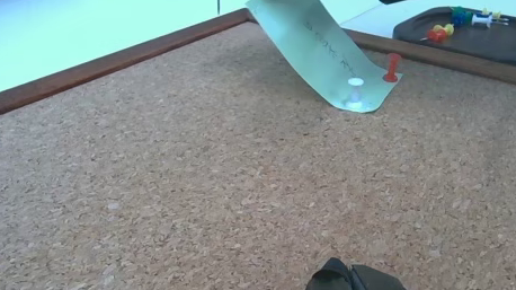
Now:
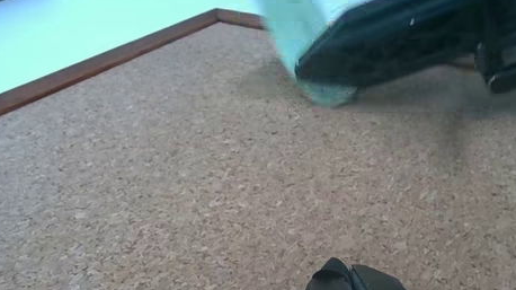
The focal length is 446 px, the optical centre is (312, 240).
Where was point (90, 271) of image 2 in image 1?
[124, 262]
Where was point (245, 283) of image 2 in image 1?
[279, 283]
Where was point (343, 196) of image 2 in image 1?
[375, 201]
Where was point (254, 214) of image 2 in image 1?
[286, 214]
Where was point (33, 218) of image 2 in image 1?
[66, 206]
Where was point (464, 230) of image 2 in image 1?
[498, 242]
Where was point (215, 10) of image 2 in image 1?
[244, 10]
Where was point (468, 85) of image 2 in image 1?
[499, 95]
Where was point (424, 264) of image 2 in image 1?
[458, 274]
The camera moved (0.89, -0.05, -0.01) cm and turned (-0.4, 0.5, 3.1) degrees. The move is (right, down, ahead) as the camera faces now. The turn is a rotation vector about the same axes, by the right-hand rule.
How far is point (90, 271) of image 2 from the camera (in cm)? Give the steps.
Same point in image 1: (124, 262)
Lens distortion: small
With the camera's turn undone = (124, 262) rotated by (0.4, -0.5, -3.1) degrees = (121, 269)
Shift in x = 121 - 90 = 31 px
Pixels from centre = 121 - 312 = -191 px
Depth = (focal length × move right - pixels from centre × move ahead) / shift = (446 × 0.89 - (-191) × (-0.01)) / 31 = (396.94 - 1.91) / 31 = 395.03 / 31 = 12.7 cm
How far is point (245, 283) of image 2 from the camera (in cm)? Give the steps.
Same point in image 1: (279, 283)
Lens distortion: small
With the camera's turn undone = (279, 283) rotated by (0.4, -0.5, -3.1) degrees = (277, 282)
Shift in x = 277 - 245 = 32 px
Pixels from centre = 277 - 312 = -35 px
Depth = (focal length × move right - pixels from centre × move ahead) / shift = (446 × 0.89 - (-35) × (-0.01)) / 32 = (396.94 - 0.35) / 32 = 396.59 / 32 = 12.4 cm
